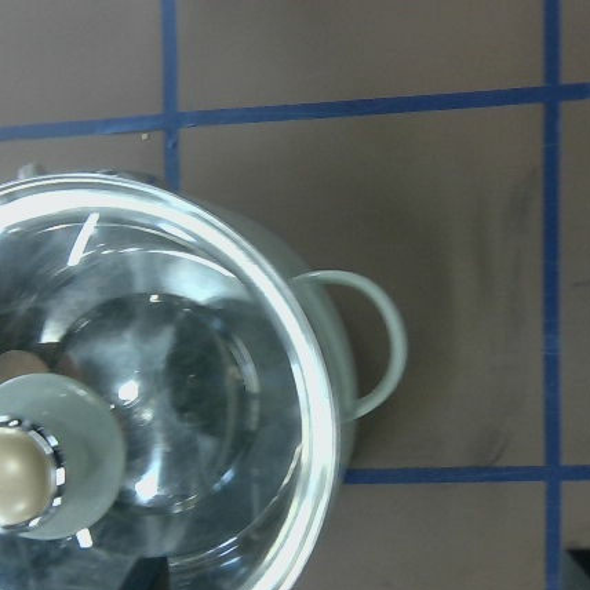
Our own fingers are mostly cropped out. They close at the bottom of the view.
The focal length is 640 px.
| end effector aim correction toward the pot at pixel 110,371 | Left by 12.4 cm, then up by 1.8 cm |
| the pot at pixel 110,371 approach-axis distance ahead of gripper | 19.6 cm |
